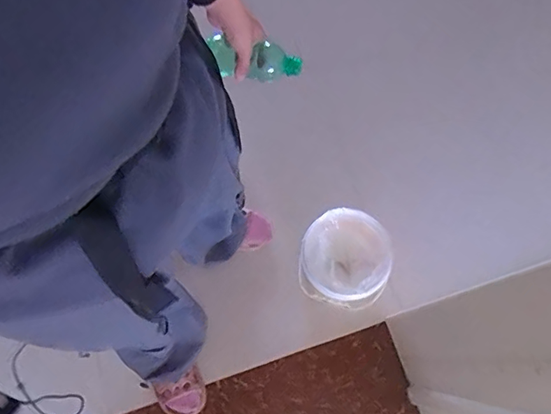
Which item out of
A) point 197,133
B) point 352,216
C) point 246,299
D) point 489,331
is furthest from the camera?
point 246,299

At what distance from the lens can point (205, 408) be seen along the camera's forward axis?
1260 mm

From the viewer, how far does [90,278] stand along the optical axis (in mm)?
416

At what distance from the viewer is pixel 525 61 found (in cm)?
182.7

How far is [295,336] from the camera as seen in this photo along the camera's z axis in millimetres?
1291

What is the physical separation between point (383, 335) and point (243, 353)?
368 mm

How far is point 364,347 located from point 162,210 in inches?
39.34

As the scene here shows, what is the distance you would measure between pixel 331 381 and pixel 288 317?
19.2 cm

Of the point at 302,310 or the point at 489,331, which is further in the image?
the point at 302,310

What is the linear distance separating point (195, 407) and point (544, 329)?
35.11 inches

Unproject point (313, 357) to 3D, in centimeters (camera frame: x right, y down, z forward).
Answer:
(9.9, 38.9, 128.6)

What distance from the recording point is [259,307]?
4.362 ft

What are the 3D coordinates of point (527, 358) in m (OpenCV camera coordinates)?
(0.327, 0.196, 0.640)

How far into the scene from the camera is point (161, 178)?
401 mm

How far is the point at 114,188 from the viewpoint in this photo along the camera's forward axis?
37.9 centimetres

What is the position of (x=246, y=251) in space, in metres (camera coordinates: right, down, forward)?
(-0.078, 0.120, 1.360)

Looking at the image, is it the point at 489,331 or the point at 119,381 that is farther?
the point at 119,381

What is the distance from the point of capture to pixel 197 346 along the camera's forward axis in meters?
1.148

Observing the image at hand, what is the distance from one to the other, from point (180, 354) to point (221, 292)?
9.26 inches

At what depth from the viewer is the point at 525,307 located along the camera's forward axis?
0.626 metres

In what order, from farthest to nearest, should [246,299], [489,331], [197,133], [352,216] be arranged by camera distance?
[246,299]
[352,216]
[489,331]
[197,133]

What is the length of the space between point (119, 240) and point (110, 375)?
3.259ft
